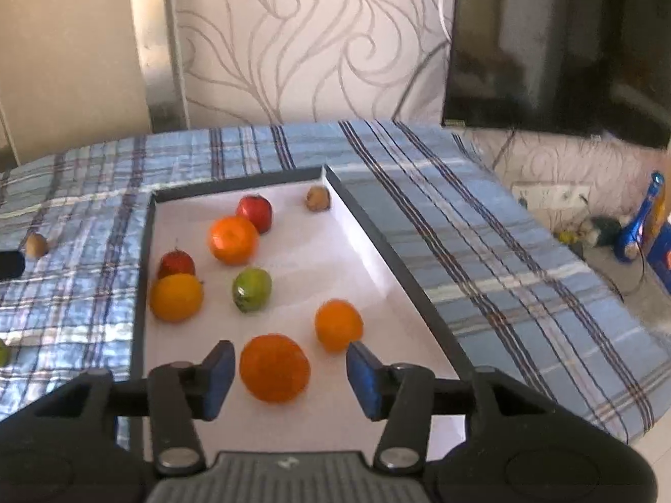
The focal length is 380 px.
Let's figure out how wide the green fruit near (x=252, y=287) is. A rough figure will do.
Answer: 1 inch.
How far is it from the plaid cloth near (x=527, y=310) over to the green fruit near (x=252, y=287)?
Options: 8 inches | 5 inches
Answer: 8 inches
